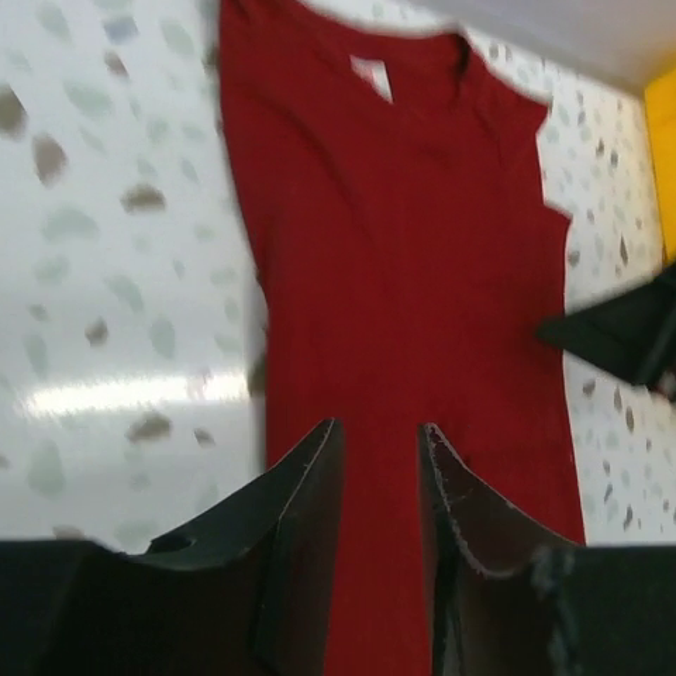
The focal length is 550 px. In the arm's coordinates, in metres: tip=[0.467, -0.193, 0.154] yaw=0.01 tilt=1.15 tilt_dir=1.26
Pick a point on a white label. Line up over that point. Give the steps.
White label: pixel (373, 71)
Spot straight below the gripper: (217, 444)
Gap right in the picture ≈ 0.079 m
Gap up in the picture ≈ 0.235 m
Picture right, in the arm's axes = (cos(yaw), sin(yaw)) = (cos(0.01), sin(0.01)) = (1.000, 0.010)
Picture up, in the arm's axes = (-sin(yaw), cos(yaw)) = (-0.010, 1.000)
Move = gap right × picture right + gap up × picture up = 0.079 × (1.000, 0.010) + 0.235 × (-0.010, 1.000) = (0.077, 0.236) m
New position = tip + move = (0.467, -0.193) + (0.077, 0.236) = (0.544, 0.043) m
Length of the move = √(0.077² + 0.236²) = 0.248 m
Lined up before the move (within 0.02 m)? 0.248 ≥ 0.02, so no
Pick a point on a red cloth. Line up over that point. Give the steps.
Red cloth: pixel (407, 242)
Spot straight below the gripper: (217, 444)
Gap right in the picture ≈ 0.107 m
Gap up in the picture ≈ 0.125 m
Picture right, in the arm's axes = (cos(yaw), sin(yaw)) = (cos(0.01), sin(0.01)) = (1.000, 0.010)
Picture up, in the arm's axes = (-sin(yaw), cos(yaw)) = (-0.010, 1.000)
Move = gap right × picture right + gap up × picture up = 0.107 × (1.000, 0.010) + 0.125 × (-0.010, 1.000) = (0.106, 0.126) m
New position = tip + move = (0.467, -0.193) + (0.106, 0.126) = (0.573, -0.067) m
Length of the move = √(0.106² + 0.126²) = 0.165 m
Lined up before the move (within 0.02 m)? 0.165 ≥ 0.02, so no
